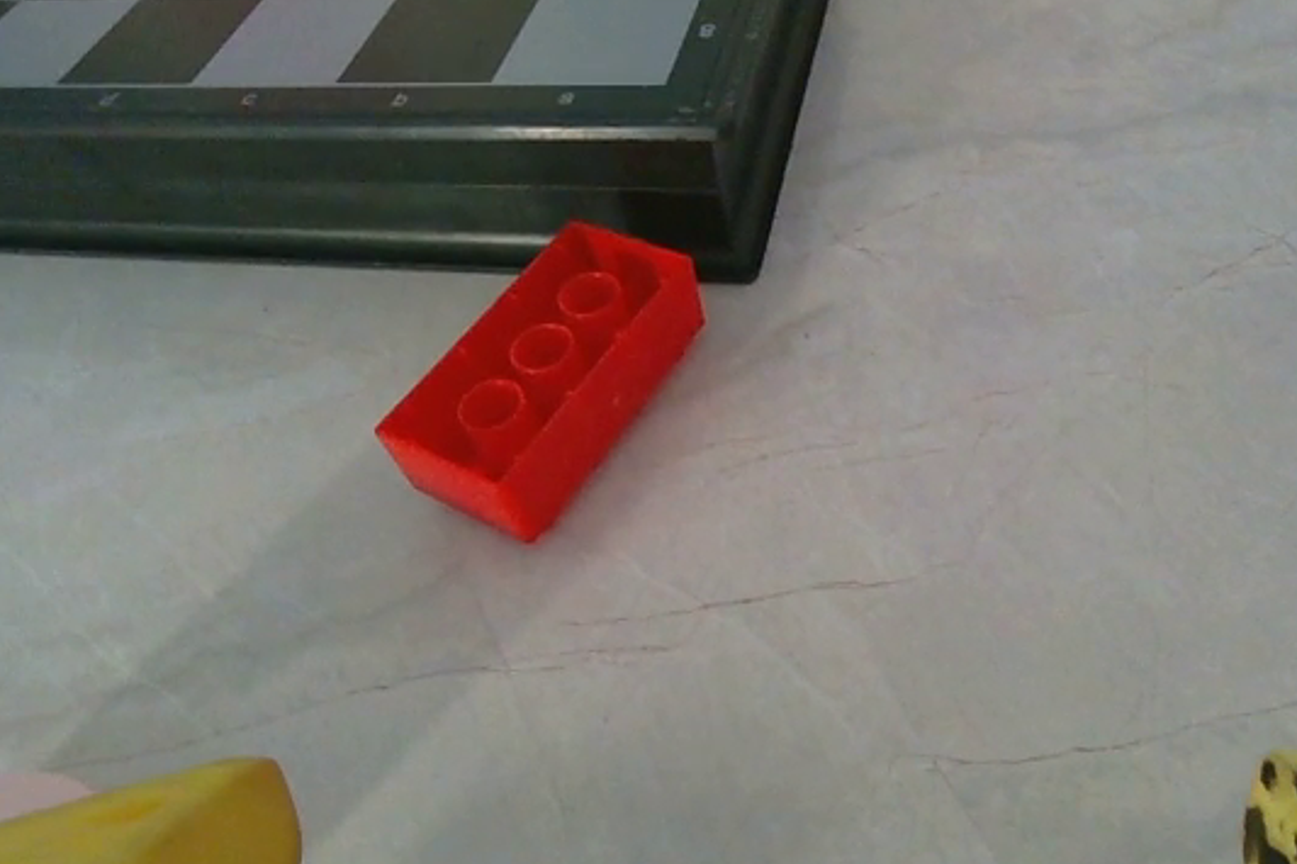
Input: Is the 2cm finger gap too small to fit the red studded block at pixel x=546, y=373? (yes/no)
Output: yes
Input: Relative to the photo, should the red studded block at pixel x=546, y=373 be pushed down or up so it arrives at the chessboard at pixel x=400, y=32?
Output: up
